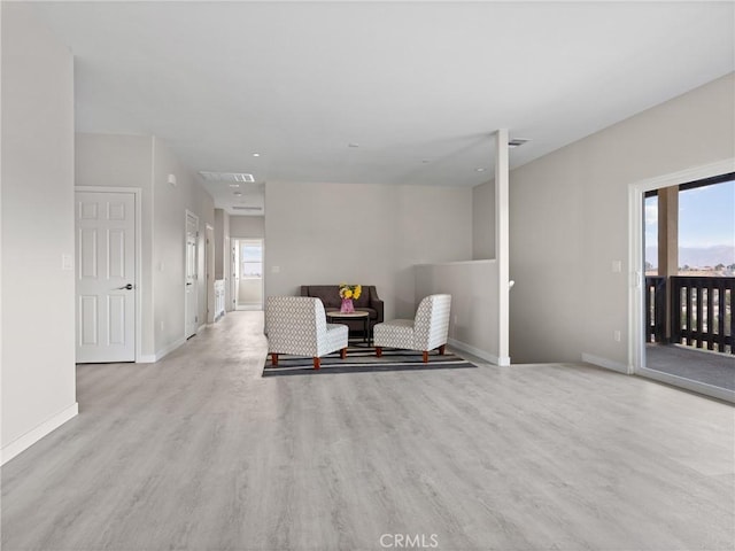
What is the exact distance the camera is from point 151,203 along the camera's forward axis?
16.4 ft

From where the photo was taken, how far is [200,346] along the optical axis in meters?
6.21

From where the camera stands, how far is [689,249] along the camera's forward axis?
4.12 m

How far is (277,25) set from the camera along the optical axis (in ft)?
9.17

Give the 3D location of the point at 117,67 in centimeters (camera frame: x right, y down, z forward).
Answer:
(-192, -160, 337)

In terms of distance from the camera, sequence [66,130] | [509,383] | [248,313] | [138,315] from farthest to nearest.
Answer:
[248,313] → [138,315] → [509,383] → [66,130]

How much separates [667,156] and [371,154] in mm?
3338

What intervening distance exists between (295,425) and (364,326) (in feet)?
12.3

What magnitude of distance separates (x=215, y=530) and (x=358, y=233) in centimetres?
644

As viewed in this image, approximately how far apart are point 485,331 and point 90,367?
14.6 feet

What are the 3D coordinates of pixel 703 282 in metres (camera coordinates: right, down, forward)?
(3.29, 0.07, 4.29)

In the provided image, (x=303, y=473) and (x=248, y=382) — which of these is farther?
(x=248, y=382)

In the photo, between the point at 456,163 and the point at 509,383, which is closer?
the point at 509,383

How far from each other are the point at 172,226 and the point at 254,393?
122 inches

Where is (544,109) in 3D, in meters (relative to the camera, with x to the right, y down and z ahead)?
(1.72, -1.61, 4.25)

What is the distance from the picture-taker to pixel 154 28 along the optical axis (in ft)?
9.27

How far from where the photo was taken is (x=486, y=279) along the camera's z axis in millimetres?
5156

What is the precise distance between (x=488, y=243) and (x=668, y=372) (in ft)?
12.5

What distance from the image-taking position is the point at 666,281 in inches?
178

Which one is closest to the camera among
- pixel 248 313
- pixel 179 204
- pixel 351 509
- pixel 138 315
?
pixel 351 509

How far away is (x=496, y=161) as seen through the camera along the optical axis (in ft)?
16.2

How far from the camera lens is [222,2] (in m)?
2.56

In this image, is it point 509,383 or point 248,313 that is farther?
point 248,313
